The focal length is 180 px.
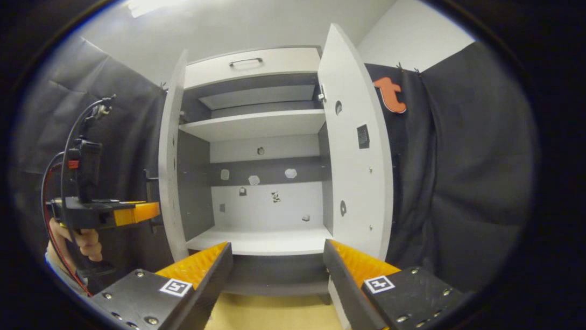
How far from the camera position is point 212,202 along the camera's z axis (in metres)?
0.699

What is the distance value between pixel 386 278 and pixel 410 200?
2.762 ft

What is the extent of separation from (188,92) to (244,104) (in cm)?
28.4

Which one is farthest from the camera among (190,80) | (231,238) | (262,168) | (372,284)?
(262,168)

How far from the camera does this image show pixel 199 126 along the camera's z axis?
464mm

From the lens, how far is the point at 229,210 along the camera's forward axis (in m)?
0.701

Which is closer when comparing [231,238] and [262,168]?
[231,238]

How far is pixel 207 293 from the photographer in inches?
2.57

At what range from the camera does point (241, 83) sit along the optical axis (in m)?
0.493

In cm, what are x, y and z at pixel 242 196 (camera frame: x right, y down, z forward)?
(-21.3, 15.1, 70.5)

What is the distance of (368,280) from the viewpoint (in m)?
0.069

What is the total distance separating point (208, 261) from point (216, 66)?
0.595m

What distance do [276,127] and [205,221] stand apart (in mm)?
514

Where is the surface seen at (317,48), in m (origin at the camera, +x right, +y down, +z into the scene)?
(0.094, -0.446, 0.455)

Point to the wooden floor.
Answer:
[280, 324]

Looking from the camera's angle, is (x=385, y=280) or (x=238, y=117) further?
(x=238, y=117)

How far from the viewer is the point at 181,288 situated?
0.051m

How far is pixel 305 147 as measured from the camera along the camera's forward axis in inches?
28.27
